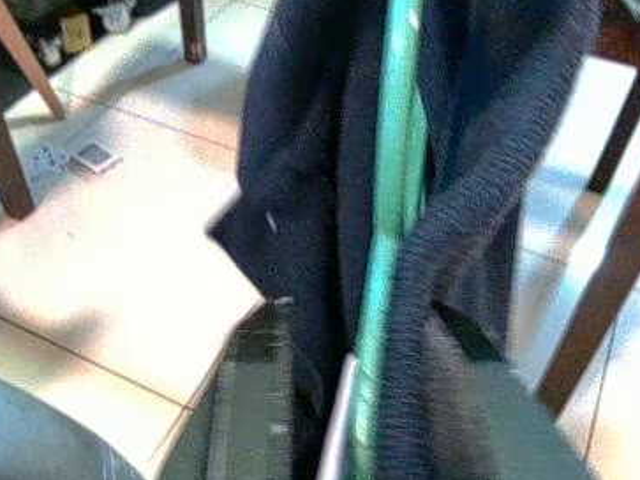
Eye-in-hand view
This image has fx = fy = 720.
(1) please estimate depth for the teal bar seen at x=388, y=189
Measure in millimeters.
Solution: About 107 millimeters from the camera.
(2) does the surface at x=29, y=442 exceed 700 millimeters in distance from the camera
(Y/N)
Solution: N.
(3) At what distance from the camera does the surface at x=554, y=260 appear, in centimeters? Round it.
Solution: The depth is 125 centimeters.
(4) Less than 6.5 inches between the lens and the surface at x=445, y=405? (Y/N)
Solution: Y.
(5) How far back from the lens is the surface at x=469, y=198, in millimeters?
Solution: About 99 millimeters.
